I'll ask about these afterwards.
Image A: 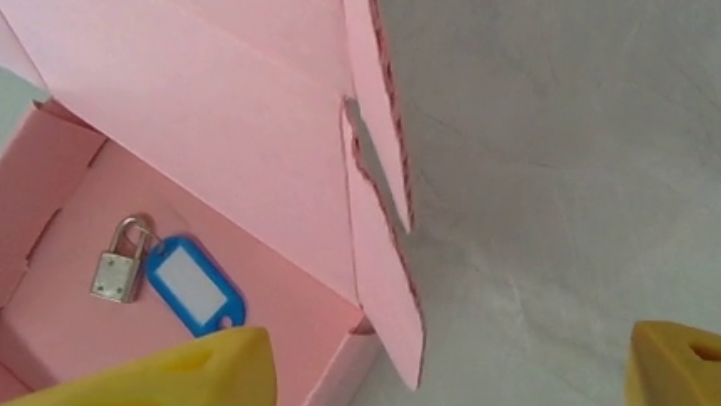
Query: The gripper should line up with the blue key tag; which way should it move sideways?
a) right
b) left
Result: b) left
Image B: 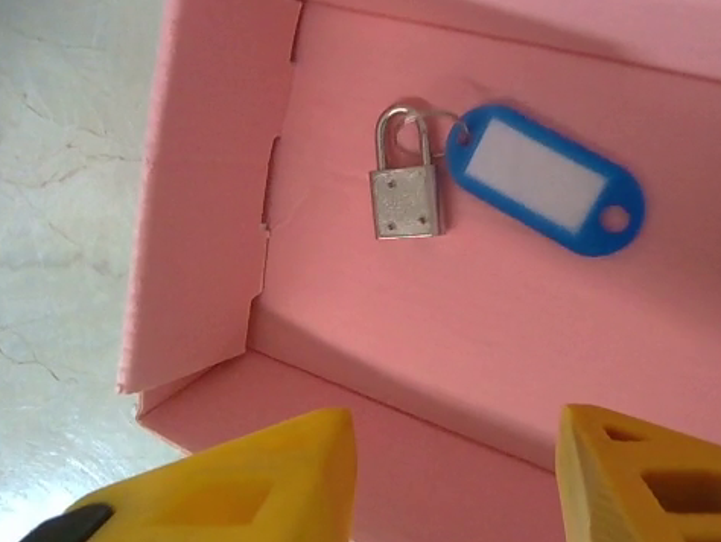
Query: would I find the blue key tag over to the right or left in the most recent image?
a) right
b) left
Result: a) right
